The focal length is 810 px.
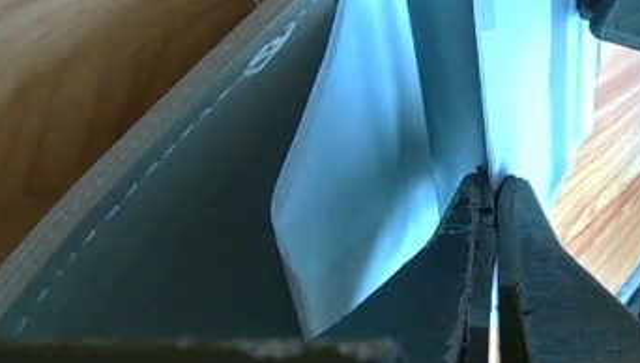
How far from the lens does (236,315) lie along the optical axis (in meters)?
0.11

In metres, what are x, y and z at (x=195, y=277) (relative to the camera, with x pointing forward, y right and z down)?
(0.108, -0.015, 0.012)

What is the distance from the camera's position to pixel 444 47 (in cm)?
12.0

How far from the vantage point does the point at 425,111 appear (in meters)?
0.13

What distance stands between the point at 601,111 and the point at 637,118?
0.05m

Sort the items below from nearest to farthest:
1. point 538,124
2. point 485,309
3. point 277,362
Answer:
point 277,362, point 485,309, point 538,124

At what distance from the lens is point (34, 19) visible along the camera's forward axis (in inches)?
3.53

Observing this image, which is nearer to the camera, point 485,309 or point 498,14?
point 485,309

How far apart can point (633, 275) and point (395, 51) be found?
30.2cm

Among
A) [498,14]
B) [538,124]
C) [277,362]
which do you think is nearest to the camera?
[277,362]

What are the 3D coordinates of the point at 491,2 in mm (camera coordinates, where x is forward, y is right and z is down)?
(117, 25, -27)

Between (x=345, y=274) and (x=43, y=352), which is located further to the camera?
(x=345, y=274)

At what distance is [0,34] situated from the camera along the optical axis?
0.288ft

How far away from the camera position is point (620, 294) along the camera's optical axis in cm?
36.6

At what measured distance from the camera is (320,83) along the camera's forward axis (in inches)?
4.28

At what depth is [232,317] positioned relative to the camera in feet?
0.37

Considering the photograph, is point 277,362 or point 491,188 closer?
point 277,362

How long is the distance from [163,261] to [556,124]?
0.09m

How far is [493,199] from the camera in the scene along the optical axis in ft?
0.42

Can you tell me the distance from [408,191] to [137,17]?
0.05 m

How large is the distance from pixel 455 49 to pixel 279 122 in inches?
1.16

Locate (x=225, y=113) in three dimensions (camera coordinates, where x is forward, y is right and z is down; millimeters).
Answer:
(103, -11, -8)
